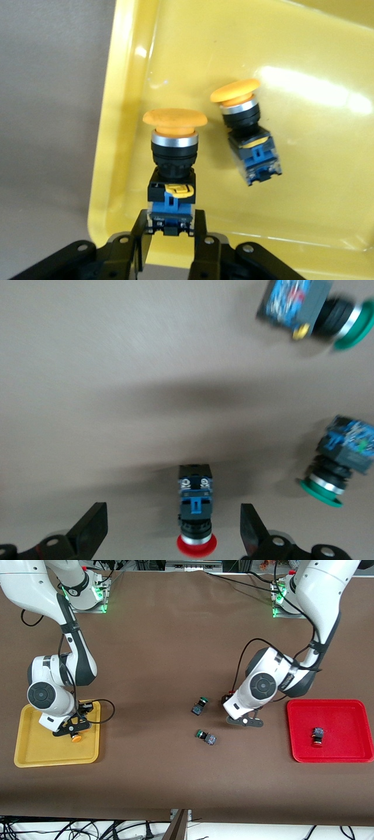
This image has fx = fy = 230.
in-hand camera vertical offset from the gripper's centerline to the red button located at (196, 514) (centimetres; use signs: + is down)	2
